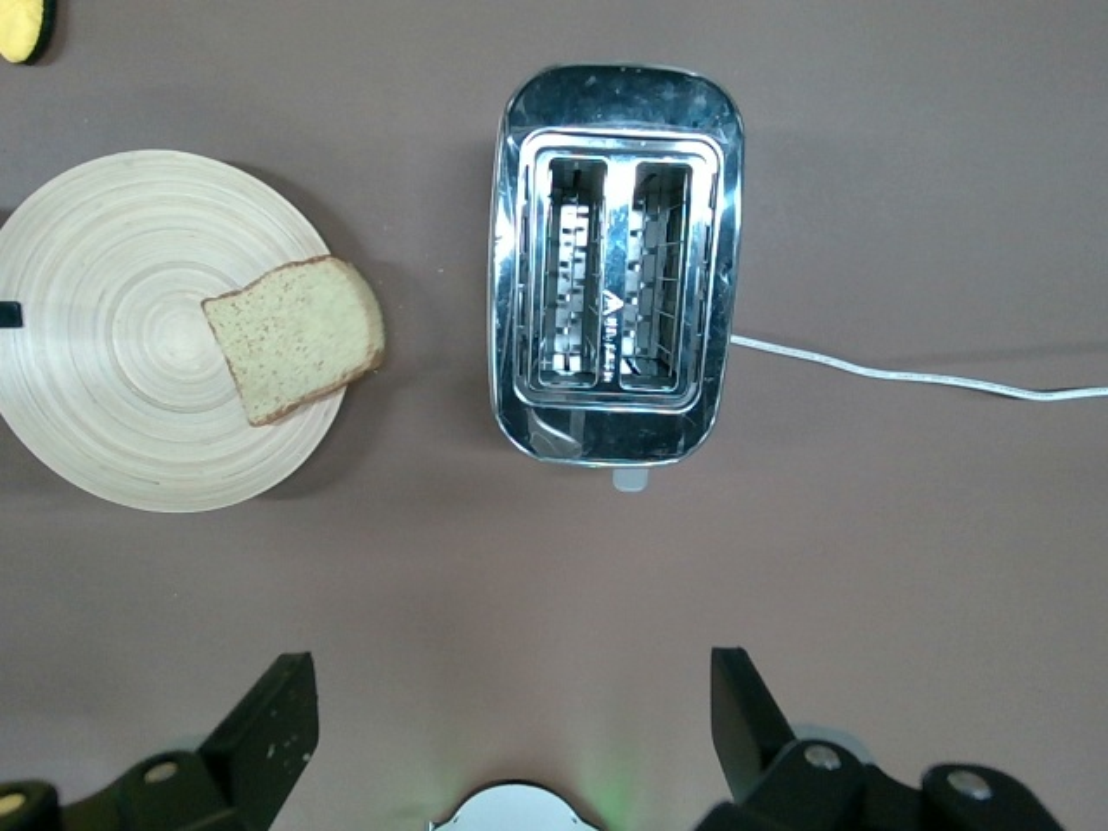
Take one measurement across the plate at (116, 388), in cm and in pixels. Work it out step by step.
Physical span ≈ 31.0 cm
Edge pixels: (171, 151), (171, 511)
Apparent span = 511 - 151 = 360 px
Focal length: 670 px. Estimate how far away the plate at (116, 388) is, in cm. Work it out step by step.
Depth = focal length × physical span / apparent span = 670 × 31.0 / 360 = 57.7 cm
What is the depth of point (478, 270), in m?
0.596
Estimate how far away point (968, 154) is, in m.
0.568
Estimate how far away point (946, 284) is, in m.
0.592
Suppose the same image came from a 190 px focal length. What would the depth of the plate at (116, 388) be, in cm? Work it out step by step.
Depth = focal length × physical span / apparent span = 190 × 31.0 / 360 = 16.4 cm
